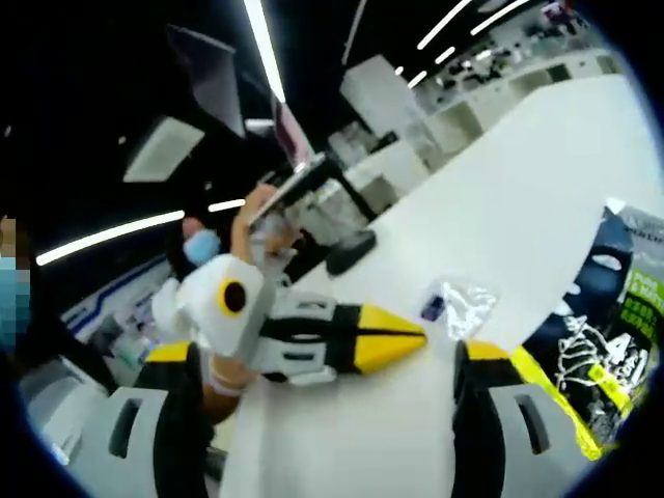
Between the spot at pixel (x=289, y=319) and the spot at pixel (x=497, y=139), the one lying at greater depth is the spot at pixel (x=497, y=139).
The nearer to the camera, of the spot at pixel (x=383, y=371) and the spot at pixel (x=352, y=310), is the spot at pixel (x=383, y=371).
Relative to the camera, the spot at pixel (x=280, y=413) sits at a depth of 16 centimetres.
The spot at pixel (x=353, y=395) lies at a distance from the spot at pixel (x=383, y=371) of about 3 centimetres.
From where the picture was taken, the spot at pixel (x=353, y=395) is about 14 centimetres away.
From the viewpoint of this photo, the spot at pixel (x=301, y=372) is 14 centimetres away.
